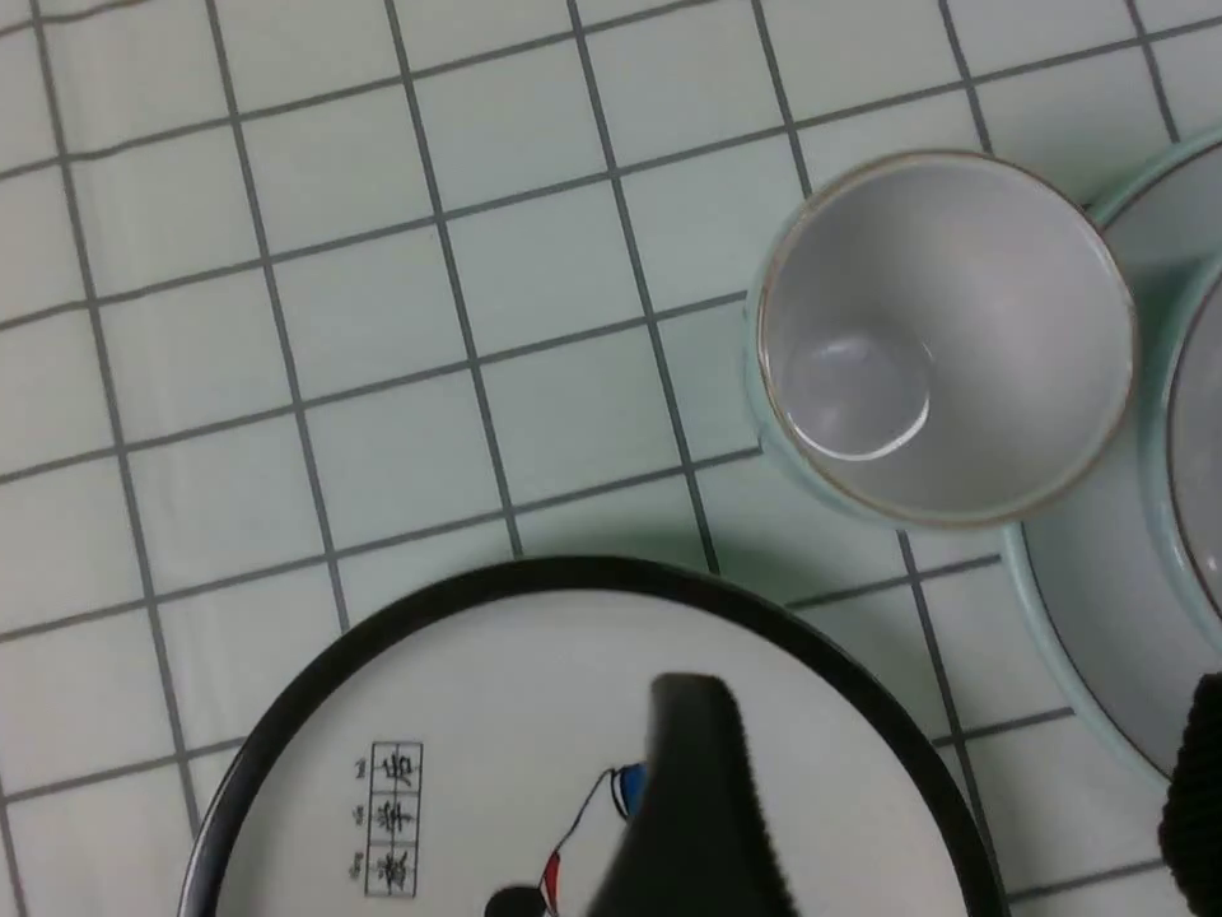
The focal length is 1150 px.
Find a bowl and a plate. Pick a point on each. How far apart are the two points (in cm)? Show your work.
Bowl: at (941, 316), depth ~ 28.9 cm
Plate: at (1128, 651), depth ~ 27.8 cm
Offset in the image plane ~ 9.2 cm
Depth offset = 28.9 - 27.8 = 1.1 cm
Total distance = sqrt(offset in the image plane**2 + depth offset**2) = sqrt(9.2**2 + 1.1**2) = 9.3 cm
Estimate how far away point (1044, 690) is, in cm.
28.8
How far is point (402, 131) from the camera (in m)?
0.311
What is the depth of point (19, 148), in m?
0.316
